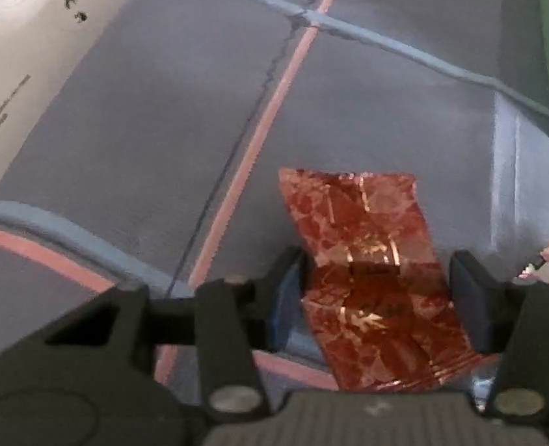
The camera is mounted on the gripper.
**Question:** What's the distance to the spot at pixel <215, 158> from the camera position (inches)?
**Answer:** 7.6

**Question:** The blue-grey plaid cloth at <371, 38> — depth (inches)? If it isn't there, say "not visible".
**Answer:** 9.5

